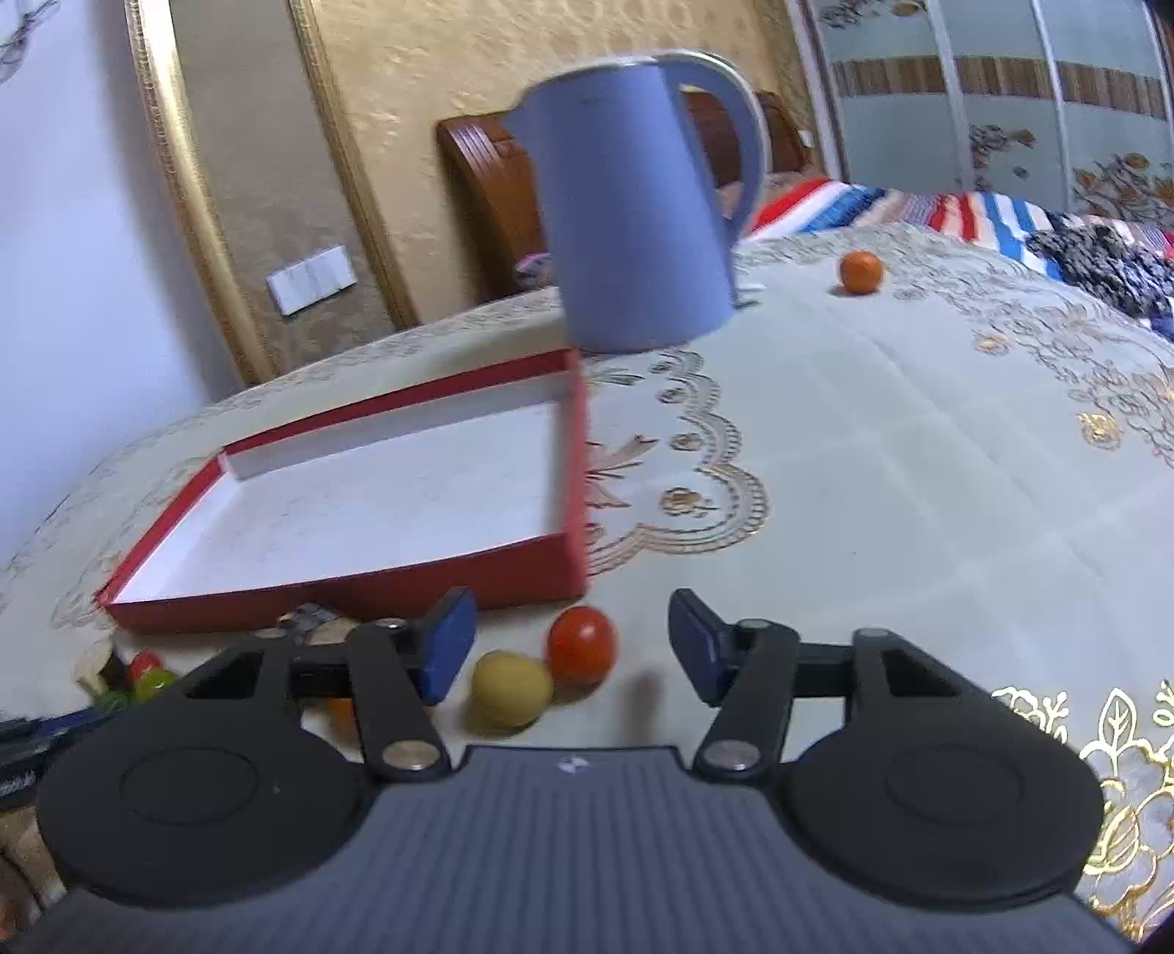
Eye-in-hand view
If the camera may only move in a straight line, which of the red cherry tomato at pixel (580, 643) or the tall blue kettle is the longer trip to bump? the tall blue kettle
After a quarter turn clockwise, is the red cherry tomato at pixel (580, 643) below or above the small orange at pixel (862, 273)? above
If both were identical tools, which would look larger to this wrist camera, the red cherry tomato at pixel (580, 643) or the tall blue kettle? the red cherry tomato
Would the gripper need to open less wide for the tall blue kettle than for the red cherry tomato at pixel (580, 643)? no
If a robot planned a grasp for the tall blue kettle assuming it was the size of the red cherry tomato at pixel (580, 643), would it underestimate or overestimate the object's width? underestimate
